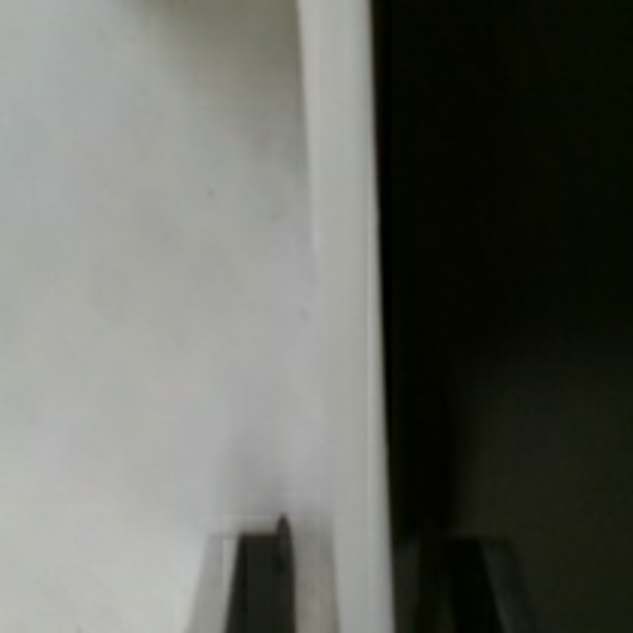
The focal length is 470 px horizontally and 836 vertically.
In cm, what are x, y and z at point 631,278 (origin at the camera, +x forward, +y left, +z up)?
(8.5, -5.6, 0.4)

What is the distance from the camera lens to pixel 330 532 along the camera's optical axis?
0.09m

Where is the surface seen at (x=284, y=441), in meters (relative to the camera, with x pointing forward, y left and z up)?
(0.086, 0.006, -0.013)

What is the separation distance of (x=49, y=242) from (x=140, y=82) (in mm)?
22

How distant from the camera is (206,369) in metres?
0.09

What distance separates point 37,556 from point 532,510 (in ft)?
0.31

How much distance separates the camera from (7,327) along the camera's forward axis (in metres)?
0.08

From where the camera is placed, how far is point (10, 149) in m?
0.08

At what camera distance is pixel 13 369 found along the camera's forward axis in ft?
0.28

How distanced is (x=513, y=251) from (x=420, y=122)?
0.070ft

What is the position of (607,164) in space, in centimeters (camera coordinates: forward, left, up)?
(8.1, -5.0, 1.5)

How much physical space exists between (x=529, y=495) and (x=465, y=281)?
2.8 cm

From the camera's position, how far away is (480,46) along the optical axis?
7.7 cm

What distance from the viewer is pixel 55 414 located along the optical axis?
0.282ft

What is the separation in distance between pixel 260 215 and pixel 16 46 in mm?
40

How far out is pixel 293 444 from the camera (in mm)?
86

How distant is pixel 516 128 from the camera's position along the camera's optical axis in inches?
3.14

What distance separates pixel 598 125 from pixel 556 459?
35mm
